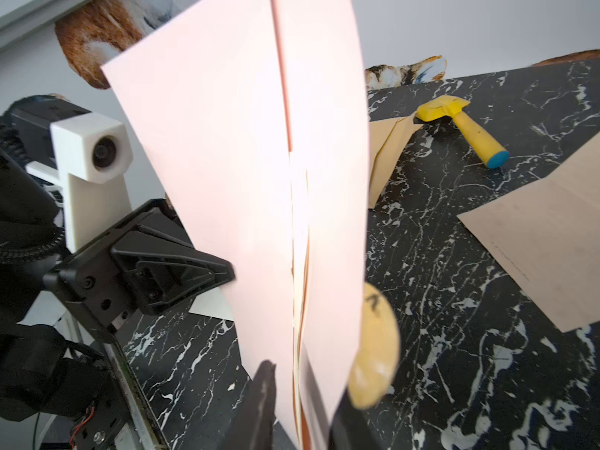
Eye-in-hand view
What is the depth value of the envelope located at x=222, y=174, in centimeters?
13.6 cm
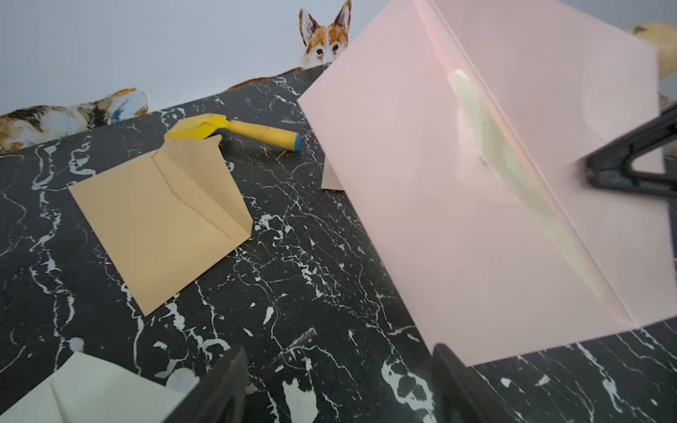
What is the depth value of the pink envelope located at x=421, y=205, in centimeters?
16.4 cm
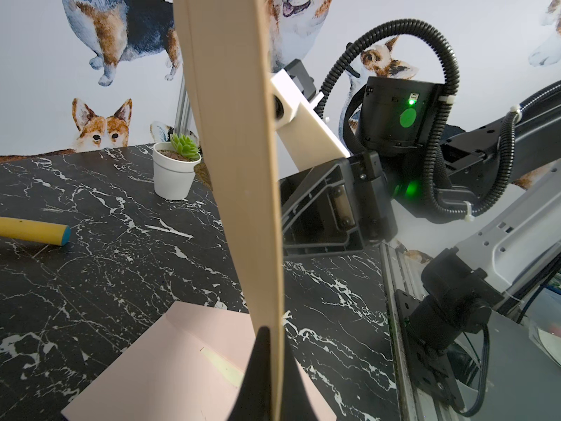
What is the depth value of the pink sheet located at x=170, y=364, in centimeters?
23.9 cm
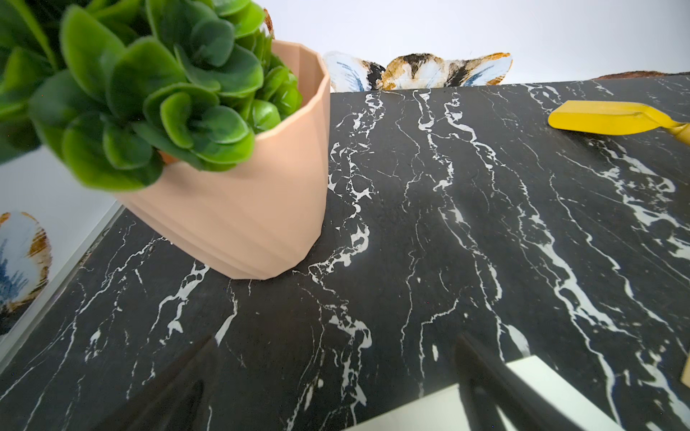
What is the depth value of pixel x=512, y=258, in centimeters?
18.6 cm
